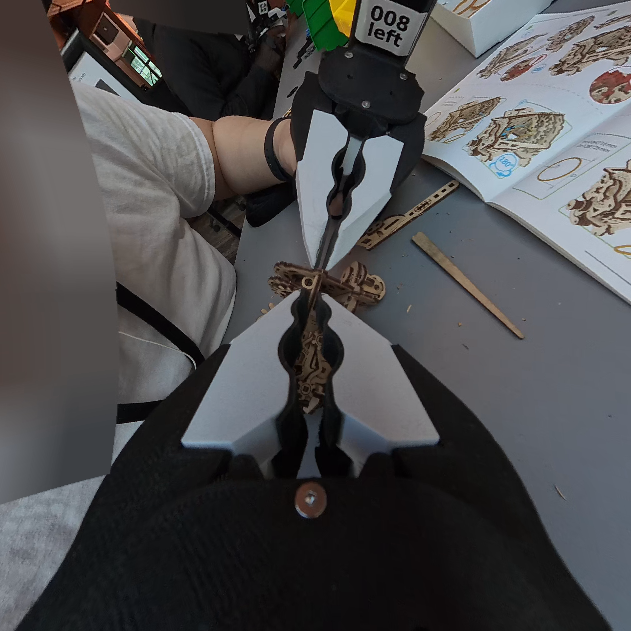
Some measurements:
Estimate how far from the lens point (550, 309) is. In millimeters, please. The camera is 132mm from point (550, 309).
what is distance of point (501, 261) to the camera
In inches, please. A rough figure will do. That's 6in.
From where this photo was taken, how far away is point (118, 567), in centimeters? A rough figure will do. Estimated at 4cm.
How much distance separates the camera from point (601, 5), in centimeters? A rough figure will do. About 19cm.
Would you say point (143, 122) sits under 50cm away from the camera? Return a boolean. true
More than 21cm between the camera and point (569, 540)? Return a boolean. false
